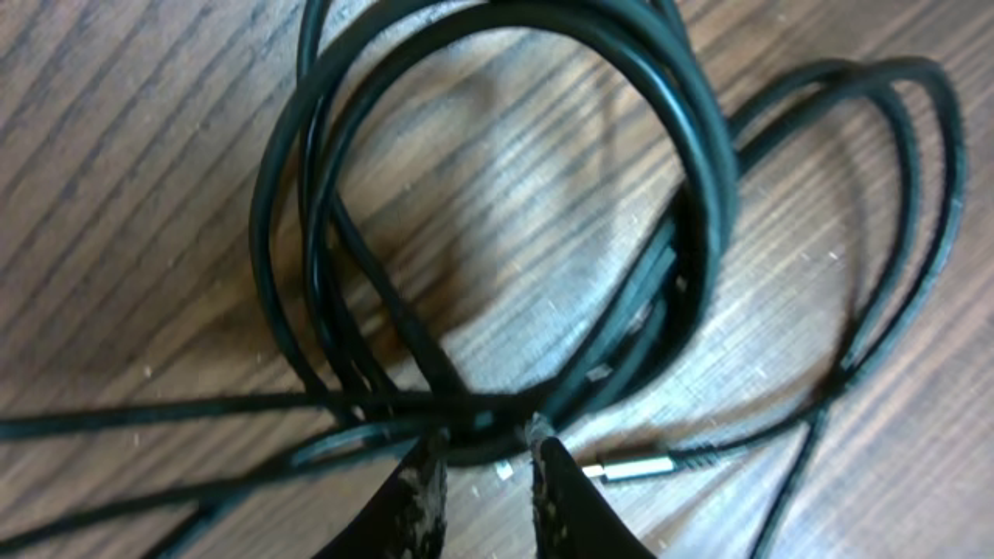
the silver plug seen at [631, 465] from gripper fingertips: 3.2 inches.
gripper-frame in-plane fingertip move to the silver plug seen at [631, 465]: Right by 1.7 inches; down by 2.0 inches.
